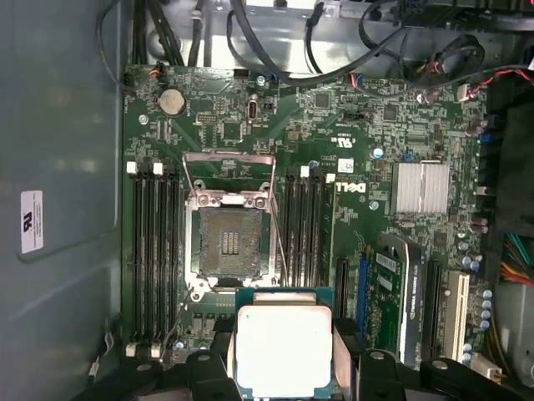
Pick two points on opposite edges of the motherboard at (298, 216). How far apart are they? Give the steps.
Real size ~ 30.6 cm
Edge pixels: (122, 214), (484, 219)
Size in the image = sqrt((484 - 122)**2 + (219 - 214)**2) = 362 px
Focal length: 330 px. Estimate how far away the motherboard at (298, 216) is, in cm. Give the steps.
Distance from the camera = focal length * real size / size in the image = 330 * 30.6 / 362 = 27.9 cm
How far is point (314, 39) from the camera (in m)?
0.285
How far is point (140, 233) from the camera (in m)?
0.276
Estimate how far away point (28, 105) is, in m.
0.155
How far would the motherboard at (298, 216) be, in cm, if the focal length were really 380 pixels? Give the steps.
Distance from the camera = focal length * real size / size in the image = 380 * 30.6 / 362 = 32.1 cm
